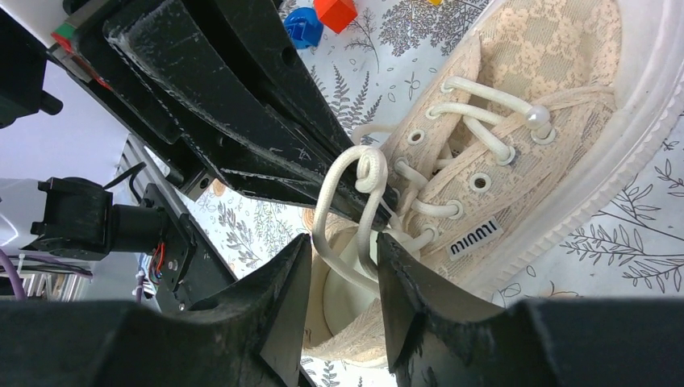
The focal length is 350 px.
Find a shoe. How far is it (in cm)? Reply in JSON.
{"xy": [540, 120], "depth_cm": 13.6}
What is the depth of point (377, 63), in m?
0.277
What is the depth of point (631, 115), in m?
0.132
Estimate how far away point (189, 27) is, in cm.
10.2
